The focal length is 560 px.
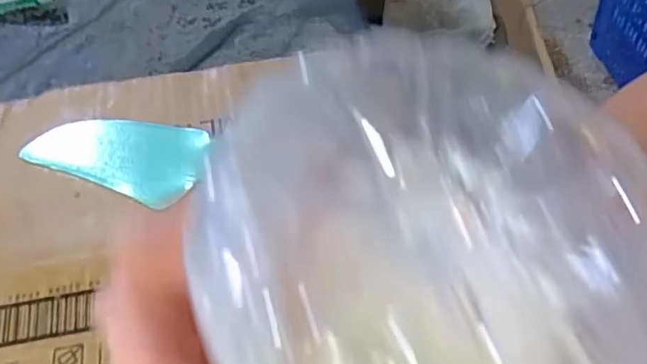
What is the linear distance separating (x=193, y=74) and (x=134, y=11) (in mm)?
114

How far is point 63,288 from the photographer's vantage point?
32.1 centimetres

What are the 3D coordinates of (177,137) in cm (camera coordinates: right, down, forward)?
(-9.5, -2.9, 38.0)

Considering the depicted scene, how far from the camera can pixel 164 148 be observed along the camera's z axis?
0.375m

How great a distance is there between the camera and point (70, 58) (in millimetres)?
460

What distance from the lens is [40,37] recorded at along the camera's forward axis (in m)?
0.477

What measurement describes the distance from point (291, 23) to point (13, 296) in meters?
0.271

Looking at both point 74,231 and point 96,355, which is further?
point 74,231

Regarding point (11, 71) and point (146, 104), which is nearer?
point (146, 104)

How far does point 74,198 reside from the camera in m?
0.359

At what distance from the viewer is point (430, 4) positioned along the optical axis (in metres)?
1.091

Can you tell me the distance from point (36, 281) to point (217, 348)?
9.90 inches

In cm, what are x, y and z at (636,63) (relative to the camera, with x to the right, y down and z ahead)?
(70.2, -26.5, 121.1)

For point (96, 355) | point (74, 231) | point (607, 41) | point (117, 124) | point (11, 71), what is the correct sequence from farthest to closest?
point (607, 41) → point (11, 71) → point (117, 124) → point (74, 231) → point (96, 355)

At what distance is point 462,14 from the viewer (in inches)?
43.15

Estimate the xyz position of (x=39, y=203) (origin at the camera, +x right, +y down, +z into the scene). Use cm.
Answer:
(-17.2, 1.4, 35.7)

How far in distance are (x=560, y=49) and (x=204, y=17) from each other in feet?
3.668

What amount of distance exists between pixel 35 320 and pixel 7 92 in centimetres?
21.1

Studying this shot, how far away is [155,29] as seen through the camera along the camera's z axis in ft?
1.533

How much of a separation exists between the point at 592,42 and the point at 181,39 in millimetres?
1144

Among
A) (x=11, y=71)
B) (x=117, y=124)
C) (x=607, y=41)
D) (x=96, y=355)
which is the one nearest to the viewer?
(x=96, y=355)

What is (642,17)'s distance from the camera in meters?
1.149
